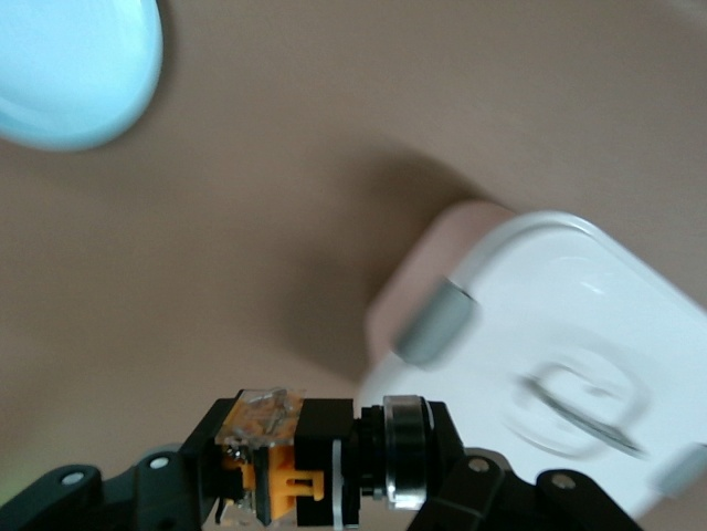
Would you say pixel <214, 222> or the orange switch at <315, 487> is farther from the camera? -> pixel <214, 222>
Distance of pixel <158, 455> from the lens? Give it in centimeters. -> 11.3 cm
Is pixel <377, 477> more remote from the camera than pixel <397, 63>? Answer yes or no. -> no
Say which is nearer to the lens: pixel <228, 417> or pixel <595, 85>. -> pixel <228, 417>
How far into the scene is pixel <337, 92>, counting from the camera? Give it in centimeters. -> 37.5 cm
